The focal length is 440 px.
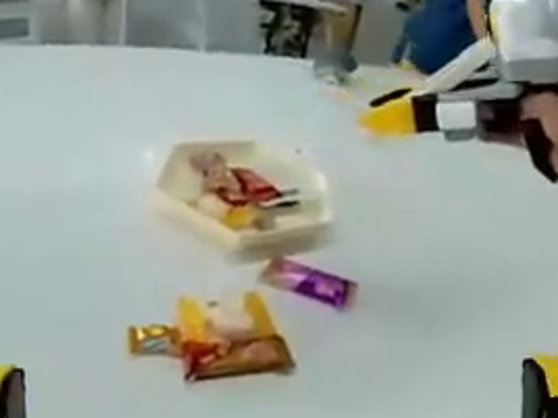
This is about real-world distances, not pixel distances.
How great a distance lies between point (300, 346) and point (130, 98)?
1.822 ft

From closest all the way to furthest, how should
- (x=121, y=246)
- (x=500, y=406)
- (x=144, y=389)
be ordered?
(x=144, y=389) → (x=500, y=406) → (x=121, y=246)

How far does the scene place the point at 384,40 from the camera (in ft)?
15.902

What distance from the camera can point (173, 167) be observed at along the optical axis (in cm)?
51.6

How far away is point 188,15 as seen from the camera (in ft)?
3.870

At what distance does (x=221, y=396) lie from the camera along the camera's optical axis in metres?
0.302

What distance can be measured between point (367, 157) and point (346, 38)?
13.099 ft

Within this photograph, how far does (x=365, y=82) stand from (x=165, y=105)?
2.122ft

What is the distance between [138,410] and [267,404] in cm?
9.3

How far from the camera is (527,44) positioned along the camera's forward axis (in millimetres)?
278

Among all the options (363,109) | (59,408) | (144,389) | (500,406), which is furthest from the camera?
(363,109)

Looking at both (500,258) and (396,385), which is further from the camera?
(500,258)

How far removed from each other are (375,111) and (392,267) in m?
0.199

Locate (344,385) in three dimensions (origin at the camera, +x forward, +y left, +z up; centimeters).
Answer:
(33.2, -5.2, -14.2)

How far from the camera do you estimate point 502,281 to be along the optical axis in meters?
0.495

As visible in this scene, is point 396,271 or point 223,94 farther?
point 223,94

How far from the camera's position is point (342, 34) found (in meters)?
4.211

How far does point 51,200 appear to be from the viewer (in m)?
0.442

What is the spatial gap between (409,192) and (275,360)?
15.78 inches

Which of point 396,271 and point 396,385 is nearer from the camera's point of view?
point 396,385

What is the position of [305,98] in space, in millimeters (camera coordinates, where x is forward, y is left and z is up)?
(926, -56, 235)

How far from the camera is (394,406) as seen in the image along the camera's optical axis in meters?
0.321

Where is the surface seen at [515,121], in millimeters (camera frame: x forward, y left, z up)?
(312, -189, 65)
